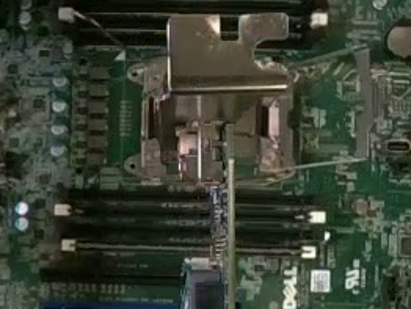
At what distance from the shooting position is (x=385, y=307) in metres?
0.367

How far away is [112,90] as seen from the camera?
0.378 metres

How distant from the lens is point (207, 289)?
0.477 ft

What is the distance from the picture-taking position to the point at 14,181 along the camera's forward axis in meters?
0.368

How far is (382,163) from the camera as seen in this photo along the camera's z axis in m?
0.379

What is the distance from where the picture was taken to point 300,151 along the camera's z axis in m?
0.377

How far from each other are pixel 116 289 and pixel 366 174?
0.536 ft

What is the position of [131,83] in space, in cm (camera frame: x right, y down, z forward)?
(-4.5, -4.2, 37.9)

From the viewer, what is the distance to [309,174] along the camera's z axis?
376 millimetres

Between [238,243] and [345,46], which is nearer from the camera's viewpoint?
[238,243]

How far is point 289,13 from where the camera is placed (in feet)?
1.264

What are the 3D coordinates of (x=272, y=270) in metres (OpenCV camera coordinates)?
(0.040, 0.069, 0.367)

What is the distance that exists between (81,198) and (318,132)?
14.7 cm

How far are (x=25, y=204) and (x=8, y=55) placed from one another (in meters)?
0.093

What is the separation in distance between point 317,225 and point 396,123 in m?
0.077
